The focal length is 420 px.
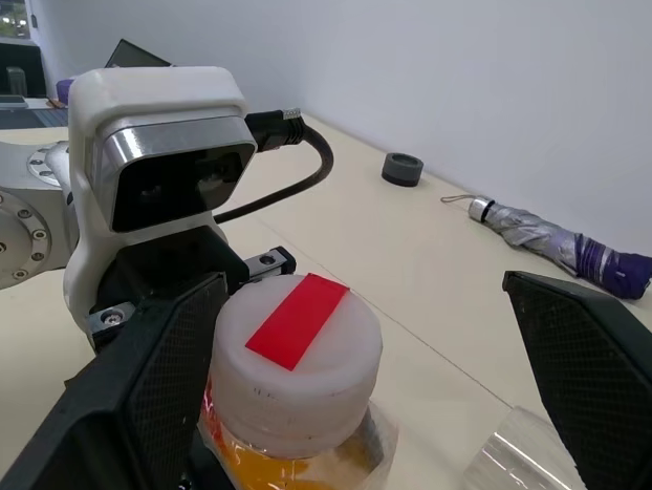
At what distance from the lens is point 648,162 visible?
20.69 inches

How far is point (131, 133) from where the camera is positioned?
102 mm

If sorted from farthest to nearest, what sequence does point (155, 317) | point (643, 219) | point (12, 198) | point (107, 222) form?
1. point (643, 219)
2. point (12, 198)
3. point (107, 222)
4. point (155, 317)

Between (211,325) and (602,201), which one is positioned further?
(602,201)

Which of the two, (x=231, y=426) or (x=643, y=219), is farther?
(x=643, y=219)

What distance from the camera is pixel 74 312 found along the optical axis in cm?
15.3

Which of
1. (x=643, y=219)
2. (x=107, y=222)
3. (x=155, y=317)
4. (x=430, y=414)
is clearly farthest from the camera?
(x=643, y=219)

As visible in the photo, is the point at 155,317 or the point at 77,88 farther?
the point at 77,88

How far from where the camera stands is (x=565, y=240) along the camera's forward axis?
0.52 m

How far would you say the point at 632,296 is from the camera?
47.7 centimetres

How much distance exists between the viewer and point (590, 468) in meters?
0.07

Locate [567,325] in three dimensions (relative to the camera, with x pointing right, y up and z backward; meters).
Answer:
(0.045, -0.015, -0.077)

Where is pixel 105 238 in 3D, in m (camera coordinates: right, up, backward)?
(-0.075, 0.002, -0.139)

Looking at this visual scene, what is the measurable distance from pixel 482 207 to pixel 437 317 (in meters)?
0.26

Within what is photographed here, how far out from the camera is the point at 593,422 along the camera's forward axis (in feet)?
0.23

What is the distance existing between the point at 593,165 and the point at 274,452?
2.056 feet

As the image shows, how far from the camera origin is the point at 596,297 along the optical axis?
7.5cm

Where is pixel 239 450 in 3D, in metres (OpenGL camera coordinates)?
(-0.021, -0.051, -0.101)

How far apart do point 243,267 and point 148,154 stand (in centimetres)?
6.5

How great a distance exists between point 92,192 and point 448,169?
665 millimetres

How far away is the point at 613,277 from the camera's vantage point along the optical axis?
0.48 metres

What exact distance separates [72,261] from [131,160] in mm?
71
